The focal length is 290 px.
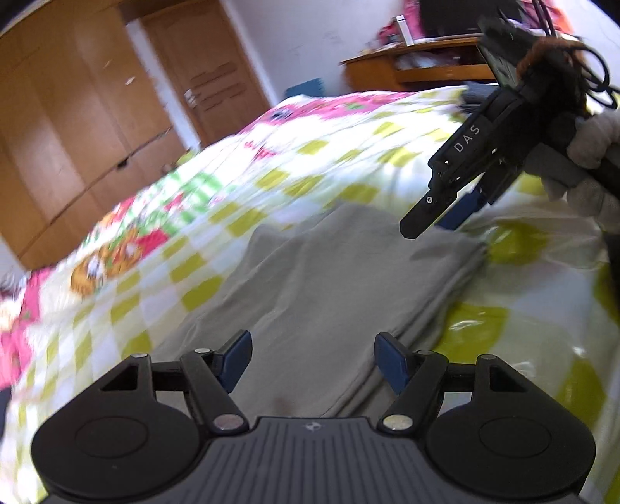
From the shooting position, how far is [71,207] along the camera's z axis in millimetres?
1500

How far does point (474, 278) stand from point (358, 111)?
0.71 metres

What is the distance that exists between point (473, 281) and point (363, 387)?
11.4cm

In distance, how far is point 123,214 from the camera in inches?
32.89

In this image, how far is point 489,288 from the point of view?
0.18m

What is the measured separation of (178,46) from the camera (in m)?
1.89

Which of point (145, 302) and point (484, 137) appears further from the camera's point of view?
point (145, 302)

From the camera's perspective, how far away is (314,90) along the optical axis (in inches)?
86.11

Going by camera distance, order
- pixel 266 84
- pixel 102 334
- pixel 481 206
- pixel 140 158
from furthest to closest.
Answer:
pixel 266 84 → pixel 140 158 → pixel 102 334 → pixel 481 206

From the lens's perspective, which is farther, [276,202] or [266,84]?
[266,84]

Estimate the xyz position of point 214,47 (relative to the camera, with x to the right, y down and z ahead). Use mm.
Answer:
(-962, -2175, 2100)

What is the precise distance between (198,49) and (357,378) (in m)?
3.06

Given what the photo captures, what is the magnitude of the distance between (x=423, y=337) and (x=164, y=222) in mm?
585

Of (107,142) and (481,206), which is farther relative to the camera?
(107,142)

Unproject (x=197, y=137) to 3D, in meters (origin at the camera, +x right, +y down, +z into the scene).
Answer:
(-1.091, -1.247, 2.387)

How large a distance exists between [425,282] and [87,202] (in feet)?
7.36

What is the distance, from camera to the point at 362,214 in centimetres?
28.2

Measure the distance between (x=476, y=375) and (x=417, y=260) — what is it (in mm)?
150

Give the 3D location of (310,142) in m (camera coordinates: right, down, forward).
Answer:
(-0.005, -0.263, 0.564)

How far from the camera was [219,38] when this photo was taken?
81.96 inches

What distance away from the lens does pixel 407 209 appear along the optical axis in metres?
0.30

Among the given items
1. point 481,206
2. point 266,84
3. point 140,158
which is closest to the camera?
point 481,206

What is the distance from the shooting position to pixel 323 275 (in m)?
0.24
